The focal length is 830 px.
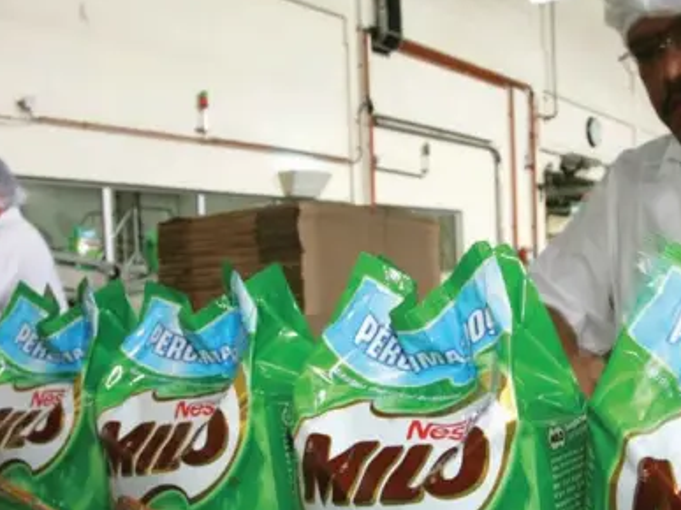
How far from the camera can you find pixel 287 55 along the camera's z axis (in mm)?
4679

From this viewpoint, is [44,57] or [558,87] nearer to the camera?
[44,57]

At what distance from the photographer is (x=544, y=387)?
1.77ft

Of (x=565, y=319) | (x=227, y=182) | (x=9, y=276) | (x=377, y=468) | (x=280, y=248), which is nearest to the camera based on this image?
(x=377, y=468)

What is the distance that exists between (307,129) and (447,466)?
435cm

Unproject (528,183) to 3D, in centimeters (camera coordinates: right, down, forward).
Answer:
(156, -59, 673)

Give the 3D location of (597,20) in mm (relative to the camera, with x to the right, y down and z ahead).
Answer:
(2505, -2298, 7899)

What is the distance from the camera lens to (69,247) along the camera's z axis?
372 centimetres

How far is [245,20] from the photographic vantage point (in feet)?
14.5

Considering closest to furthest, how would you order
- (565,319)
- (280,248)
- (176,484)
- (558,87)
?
(176,484) → (565,319) → (280,248) → (558,87)

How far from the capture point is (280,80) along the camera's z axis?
15.2ft

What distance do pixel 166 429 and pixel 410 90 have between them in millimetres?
4995

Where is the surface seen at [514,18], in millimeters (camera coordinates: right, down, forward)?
(1398, -1901, 6568)

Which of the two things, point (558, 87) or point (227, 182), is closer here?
point (227, 182)

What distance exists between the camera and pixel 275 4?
15.1 ft

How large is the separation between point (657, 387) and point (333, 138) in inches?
178

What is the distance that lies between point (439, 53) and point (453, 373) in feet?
17.5

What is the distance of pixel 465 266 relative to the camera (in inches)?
22.4

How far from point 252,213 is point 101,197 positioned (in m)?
1.10

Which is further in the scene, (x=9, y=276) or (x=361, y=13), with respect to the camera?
(x=361, y=13)

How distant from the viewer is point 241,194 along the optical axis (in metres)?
4.44

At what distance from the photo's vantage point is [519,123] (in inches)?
260

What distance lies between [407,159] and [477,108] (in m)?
1.03
